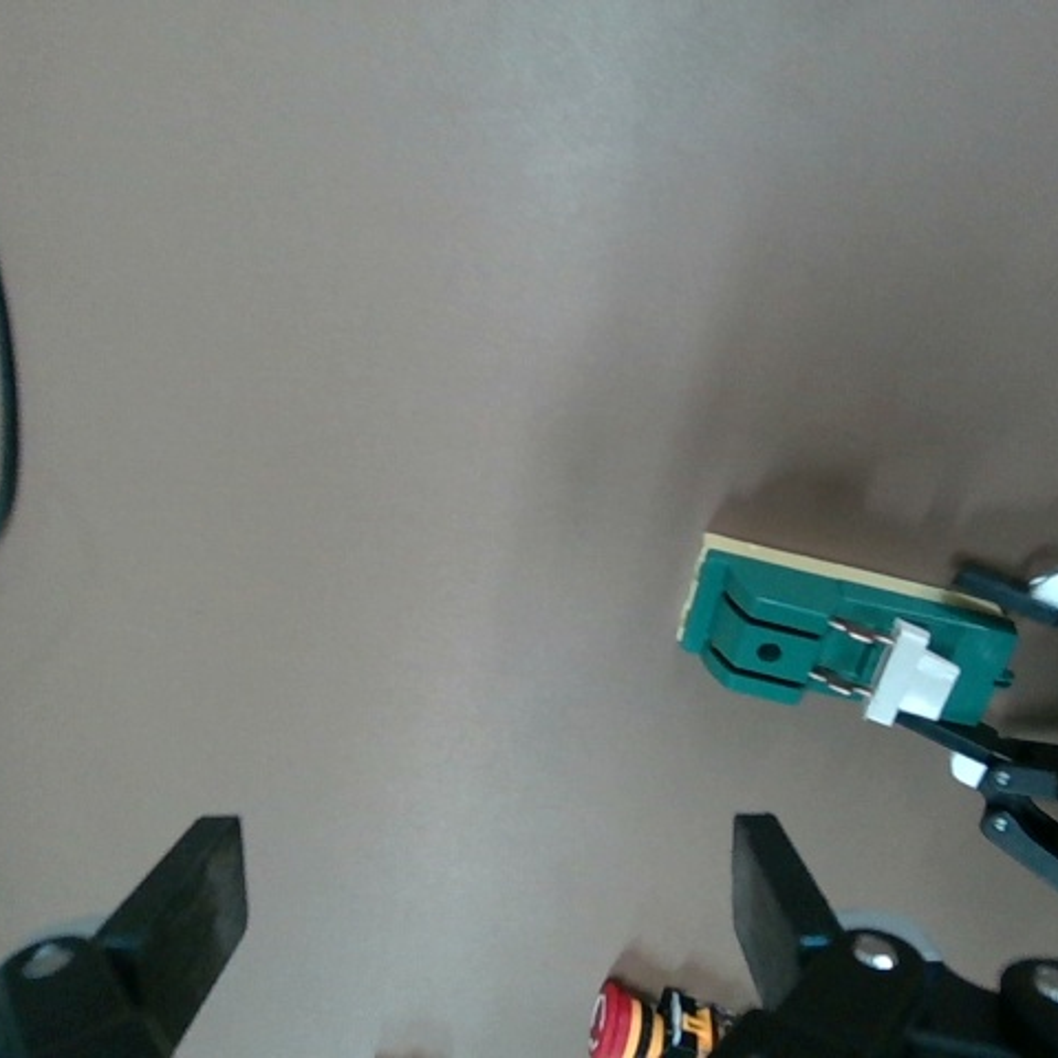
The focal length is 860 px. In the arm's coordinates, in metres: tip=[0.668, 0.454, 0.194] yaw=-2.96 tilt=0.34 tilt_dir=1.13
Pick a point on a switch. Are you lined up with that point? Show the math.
Switch: at (801, 642)
Where the gripper would land: (608, 495)
Offset right in the picture: about 0.075 m
Offset up in the picture: about -0.036 m
Picture right, in the arm's axes = (cos(yaw), sin(yaw)) = (cos(-2.96), sin(-2.96)) = (-0.984, -0.181)
Picture up, in the arm's axes = (-sin(yaw), cos(yaw)) = (0.181, -0.984)
Move = offset right * picture right + offset up * picture up = 0.075 * (-0.984, -0.181) + (-0.036) * (0.181, -0.984) = (-0.080, 0.022) m
Goal = tip + move = (0.668, 0.454) + (-0.080, 0.022) = (0.588, 0.476) m
Distance to move = sqrt((-0.080)^2 + 0.022^2) = 0.083 m
Lined up (within 0.02 m)? 0.083 >= 0.02, so no
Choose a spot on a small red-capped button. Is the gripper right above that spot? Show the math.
Small red-capped button: at (657, 1023)
Where the gripper would land: (608, 495)
Offset right in the picture: about 0.033 m
Offset up in the picture: about -0.286 m
Picture right, in the arm's axes = (cos(yaw), sin(yaw)) = (cos(-2.96), sin(-2.96)) = (-0.984, -0.181)
Picture up, in the arm's axes = (-sin(yaw), cos(yaw)) = (0.181, -0.984)
Move = offset right * picture right + offset up * picture up = 0.033 * (-0.984, -0.181) + (-0.286) * (0.181, -0.984) = (-0.084, 0.275) m
Goal = tip + move = (0.668, 0.454) + (-0.084, 0.275) = (0.584, 0.729) m
Distance to move = sqrt((-0.084)^2 + 0.275^2) = 0.288 m
Lined up (within 0.02 m)? 0.288 >= 0.02, so no
